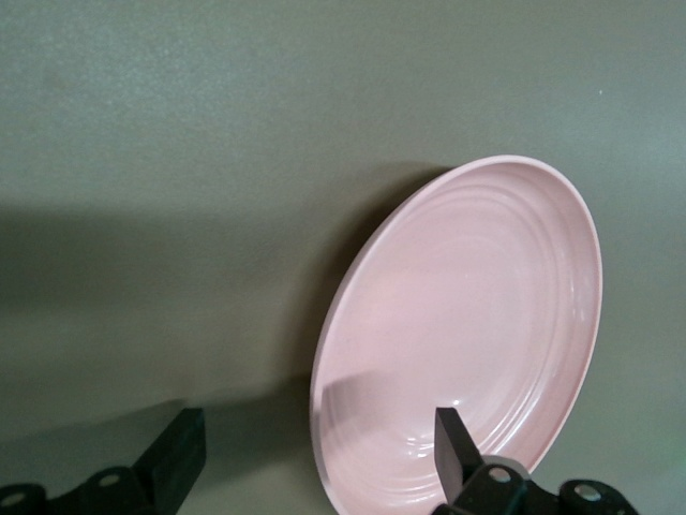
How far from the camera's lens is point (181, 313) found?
0.483 feet

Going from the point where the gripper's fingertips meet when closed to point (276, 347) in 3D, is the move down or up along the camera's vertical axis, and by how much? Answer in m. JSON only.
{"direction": "up", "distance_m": 0.028}

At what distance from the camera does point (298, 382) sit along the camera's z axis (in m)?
0.179

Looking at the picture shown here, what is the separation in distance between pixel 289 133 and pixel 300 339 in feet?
0.273

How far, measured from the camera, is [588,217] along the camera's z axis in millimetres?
225

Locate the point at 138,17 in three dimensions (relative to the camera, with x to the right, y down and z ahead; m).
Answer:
(-0.062, -0.073, 0.123)

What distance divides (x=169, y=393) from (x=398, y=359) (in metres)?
0.105

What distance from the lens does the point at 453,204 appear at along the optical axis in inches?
7.85

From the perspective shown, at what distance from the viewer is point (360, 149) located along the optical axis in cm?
17.2

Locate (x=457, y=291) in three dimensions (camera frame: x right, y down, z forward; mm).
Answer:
(58, 15, 217)

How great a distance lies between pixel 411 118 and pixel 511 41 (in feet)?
0.246

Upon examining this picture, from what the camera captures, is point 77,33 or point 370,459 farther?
point 370,459

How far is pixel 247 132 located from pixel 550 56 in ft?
0.580

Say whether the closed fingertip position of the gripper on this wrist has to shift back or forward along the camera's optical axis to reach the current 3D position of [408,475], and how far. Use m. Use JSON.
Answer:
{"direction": "forward", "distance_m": 0.054}

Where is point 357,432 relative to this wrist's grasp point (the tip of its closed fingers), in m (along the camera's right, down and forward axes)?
(0.016, 0.018, 0.031)

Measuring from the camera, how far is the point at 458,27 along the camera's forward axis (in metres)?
0.186

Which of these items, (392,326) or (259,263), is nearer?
(259,263)

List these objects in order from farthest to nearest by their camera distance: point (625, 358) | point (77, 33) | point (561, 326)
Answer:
point (625, 358) → point (561, 326) → point (77, 33)

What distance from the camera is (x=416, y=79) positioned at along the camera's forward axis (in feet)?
0.591

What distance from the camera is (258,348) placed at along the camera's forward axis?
6.52 inches

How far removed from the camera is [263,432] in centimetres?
17.5

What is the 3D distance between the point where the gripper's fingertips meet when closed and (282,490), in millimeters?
50

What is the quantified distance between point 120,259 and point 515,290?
0.204m

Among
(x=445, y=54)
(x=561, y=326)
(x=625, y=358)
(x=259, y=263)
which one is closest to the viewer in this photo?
(x=259, y=263)

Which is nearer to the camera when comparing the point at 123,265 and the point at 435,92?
the point at 123,265

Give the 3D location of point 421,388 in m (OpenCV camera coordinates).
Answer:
(0.039, 0.066, 0.217)

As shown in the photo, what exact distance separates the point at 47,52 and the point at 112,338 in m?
0.087
